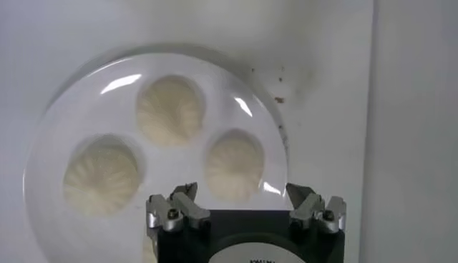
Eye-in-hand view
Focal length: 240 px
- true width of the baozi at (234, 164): 3.1 inches
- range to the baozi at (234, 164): 12.8 inches
